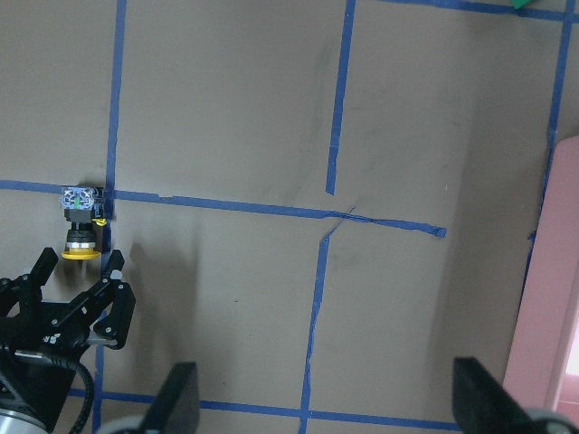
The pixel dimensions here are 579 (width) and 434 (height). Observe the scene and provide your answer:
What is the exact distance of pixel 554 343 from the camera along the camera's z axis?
1.320 ft

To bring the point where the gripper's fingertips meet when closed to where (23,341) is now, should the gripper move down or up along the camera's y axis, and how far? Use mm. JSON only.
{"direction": "down", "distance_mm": 42}

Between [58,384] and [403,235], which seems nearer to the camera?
[58,384]

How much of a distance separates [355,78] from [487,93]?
143 mm

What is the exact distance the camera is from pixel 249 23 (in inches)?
17.41

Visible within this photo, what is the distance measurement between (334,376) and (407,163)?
25.8 centimetres

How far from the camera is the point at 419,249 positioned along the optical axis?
1.548 ft

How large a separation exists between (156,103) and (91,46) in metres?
0.090

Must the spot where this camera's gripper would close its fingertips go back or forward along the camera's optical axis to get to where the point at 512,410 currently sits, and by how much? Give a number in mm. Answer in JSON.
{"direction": "back", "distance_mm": 50}

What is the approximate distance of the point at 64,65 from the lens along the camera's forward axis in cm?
44.7

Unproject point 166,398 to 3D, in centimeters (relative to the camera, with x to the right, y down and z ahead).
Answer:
(-3.5, 5.1, 12.0)

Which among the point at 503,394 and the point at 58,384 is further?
the point at 58,384

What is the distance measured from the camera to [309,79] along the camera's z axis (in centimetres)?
45.0

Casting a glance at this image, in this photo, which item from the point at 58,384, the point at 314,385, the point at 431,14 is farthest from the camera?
the point at 314,385

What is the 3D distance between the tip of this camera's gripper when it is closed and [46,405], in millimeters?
284

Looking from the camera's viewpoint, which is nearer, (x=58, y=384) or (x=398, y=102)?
(x=58, y=384)

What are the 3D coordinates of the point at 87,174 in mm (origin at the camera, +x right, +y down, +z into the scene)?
(-223, -48, 461)

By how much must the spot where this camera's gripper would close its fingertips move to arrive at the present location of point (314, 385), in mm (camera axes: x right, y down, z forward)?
(15, 137, 330)

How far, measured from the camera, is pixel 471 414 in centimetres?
13.0

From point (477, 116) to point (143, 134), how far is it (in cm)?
36.2

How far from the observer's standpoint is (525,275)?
18.72 inches

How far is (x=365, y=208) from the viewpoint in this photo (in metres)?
0.466

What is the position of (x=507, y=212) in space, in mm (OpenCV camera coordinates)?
(242, -6, 468)

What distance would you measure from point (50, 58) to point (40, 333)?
0.287m

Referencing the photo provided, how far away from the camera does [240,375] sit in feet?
1.601

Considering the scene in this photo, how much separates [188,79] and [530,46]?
0.367m

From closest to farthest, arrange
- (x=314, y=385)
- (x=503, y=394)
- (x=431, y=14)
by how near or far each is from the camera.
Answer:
(x=503, y=394) → (x=431, y=14) → (x=314, y=385)
